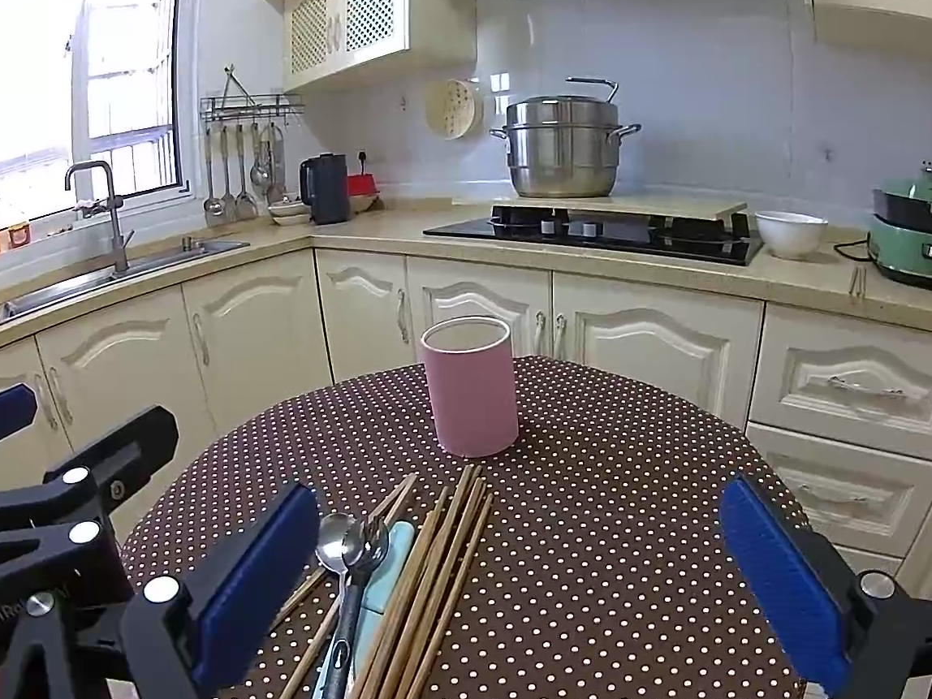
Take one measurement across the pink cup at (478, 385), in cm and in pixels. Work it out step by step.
Real span ≈ 7.8 cm
Edge pixels: (428, 390), (515, 383)
Span in pixels = √((515 - 428)² + (390 - 383)²) = 87 px
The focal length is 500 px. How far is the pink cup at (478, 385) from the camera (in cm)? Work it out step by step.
Distance = focal length · real span / span in pixels = 500 · 7.8 / 87 = 44.8 cm
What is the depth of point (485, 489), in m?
0.408
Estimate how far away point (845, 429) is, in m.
0.722
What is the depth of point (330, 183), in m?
1.546
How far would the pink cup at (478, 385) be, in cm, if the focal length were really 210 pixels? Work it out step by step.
Distance = focal length · real span / span in pixels = 210 · 7.8 / 87 = 18.8 cm
